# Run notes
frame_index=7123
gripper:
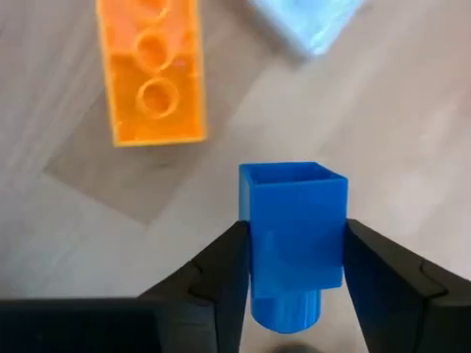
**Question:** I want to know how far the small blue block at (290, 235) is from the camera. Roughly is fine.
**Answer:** ~0.09 m

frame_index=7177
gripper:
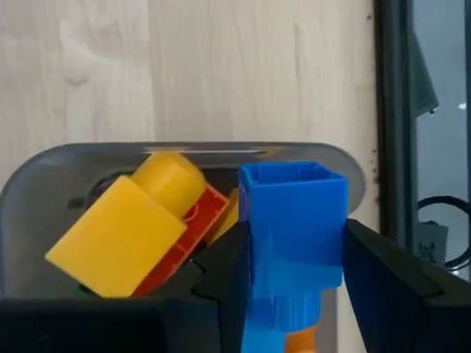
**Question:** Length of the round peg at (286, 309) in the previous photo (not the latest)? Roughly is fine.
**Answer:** ~0.02 m

